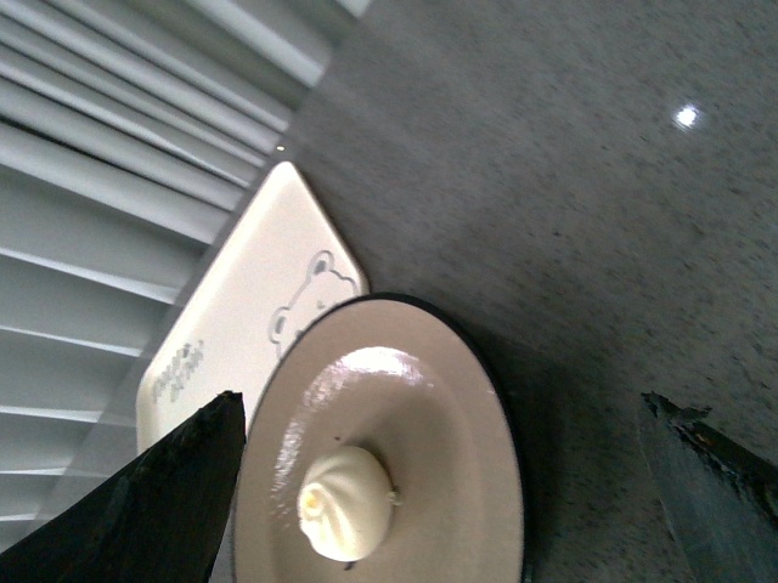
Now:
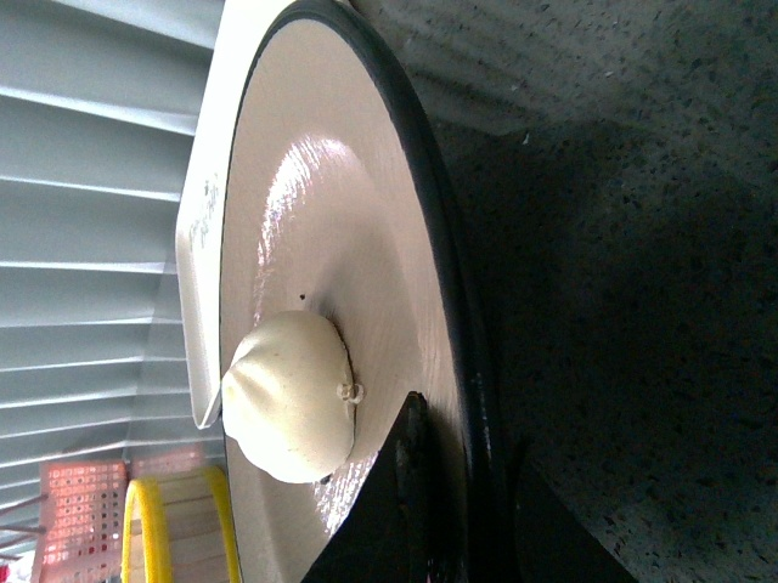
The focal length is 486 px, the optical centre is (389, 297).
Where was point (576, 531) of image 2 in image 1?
on the gripper
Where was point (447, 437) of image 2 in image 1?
on the gripper
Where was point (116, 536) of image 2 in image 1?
out of view
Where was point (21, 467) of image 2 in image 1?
out of view
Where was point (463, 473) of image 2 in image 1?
on the gripper
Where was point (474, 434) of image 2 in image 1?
on the gripper
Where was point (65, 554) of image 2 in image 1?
out of view
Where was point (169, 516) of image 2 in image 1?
out of view
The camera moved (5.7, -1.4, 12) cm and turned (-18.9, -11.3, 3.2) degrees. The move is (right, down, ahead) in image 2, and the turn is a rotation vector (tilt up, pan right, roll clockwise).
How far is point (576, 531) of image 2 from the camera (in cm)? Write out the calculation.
In image 1: it moves with the camera, so can't triangulate
Estimated depth ≈ 6.3 cm
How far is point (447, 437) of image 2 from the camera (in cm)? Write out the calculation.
In image 1: it moves with the camera, so can't triangulate
Estimated depth ≈ 7.7 cm
